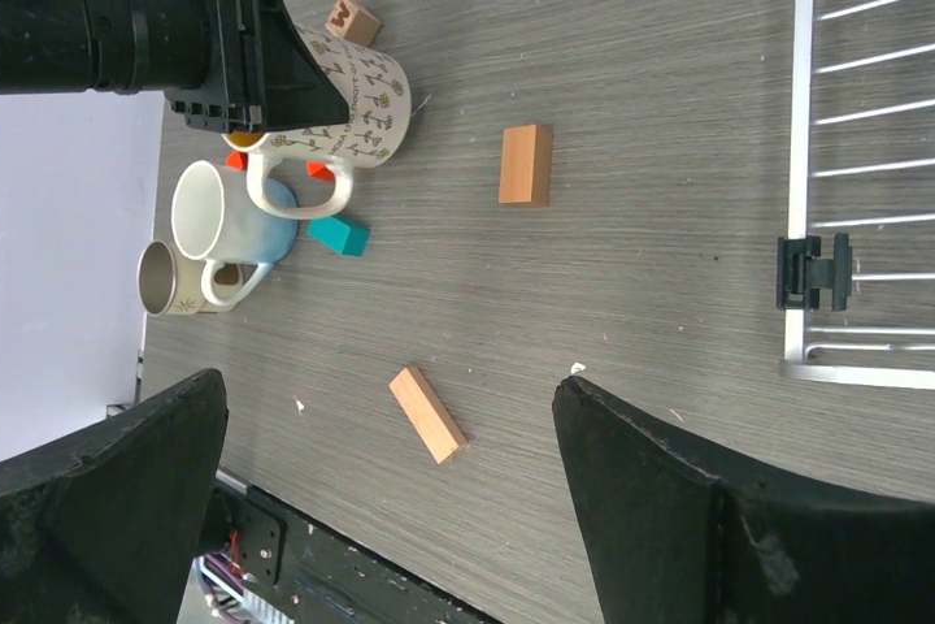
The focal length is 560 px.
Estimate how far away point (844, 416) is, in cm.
27.7
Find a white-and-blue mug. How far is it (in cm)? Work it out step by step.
Location: (229, 233)
Edge pixels: (176, 192), (266, 274)
Size in pixels = sqrt((266 - 176)**2 + (274 - 192)**2) = 122 px
Actual size ~ 11.2 cm
Distance from the camera = focal length * actual size / size in pixels = 560 * 11.2 / 122 = 51.4 cm
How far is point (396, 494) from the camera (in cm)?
46.3
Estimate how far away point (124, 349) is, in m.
0.814
